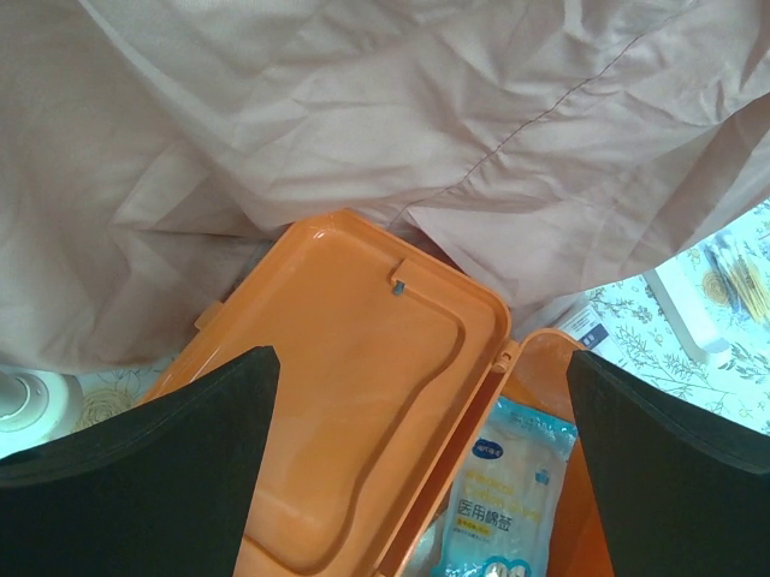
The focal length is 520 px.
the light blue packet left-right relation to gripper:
Right
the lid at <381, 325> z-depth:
33.4 cm
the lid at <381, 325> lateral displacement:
Left by 3.0 cm
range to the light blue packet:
39.3 cm
